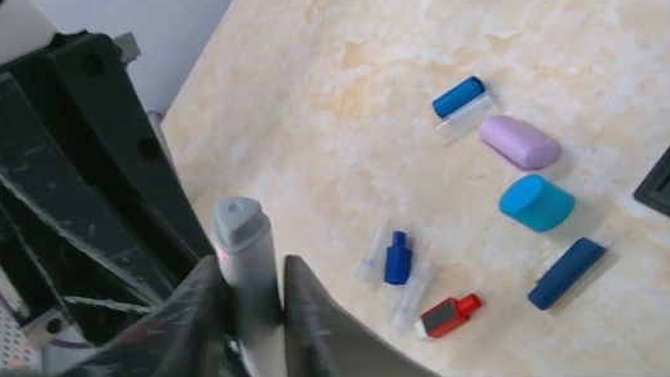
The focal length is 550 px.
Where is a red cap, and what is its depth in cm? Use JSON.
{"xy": [468, 304], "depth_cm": 29.7}
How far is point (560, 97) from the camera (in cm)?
30.4
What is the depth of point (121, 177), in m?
0.176
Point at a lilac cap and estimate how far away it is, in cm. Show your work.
Location: (513, 138)
Opposite edges: (485, 120), (551, 164)
Span in pixels = sqrt((551 - 485)^2 + (164 - 120)^2) = 79 px
Actual span: about 4.3 cm
Distance = focal length * actual span / span in pixels = 550 * 4.3 / 79 = 29.9 cm
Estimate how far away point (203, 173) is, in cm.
63.4
